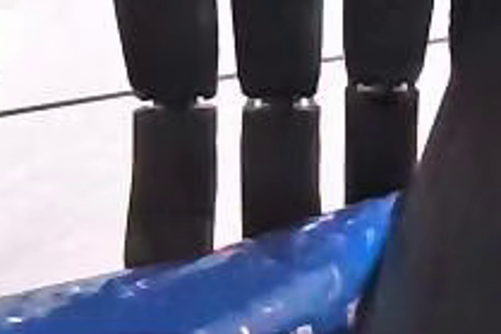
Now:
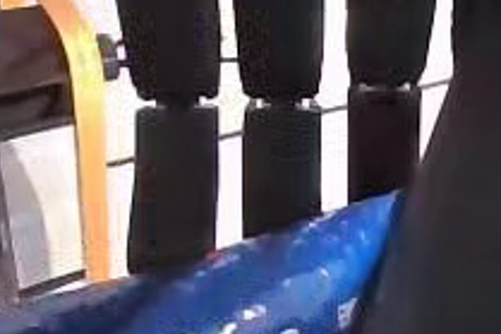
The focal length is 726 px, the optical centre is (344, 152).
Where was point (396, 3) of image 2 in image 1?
on the gripper
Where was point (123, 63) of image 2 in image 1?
moved
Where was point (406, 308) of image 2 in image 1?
on the gripper
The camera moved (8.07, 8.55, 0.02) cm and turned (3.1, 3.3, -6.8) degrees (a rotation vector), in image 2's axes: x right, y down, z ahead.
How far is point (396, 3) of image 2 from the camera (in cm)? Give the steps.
In image 1: it moves with the camera, so can't triangulate
Depth ~ 12.5 cm
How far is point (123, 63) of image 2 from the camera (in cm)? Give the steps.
In image 1: it moved, so can't triangulate
Depth ~ 5.7 cm
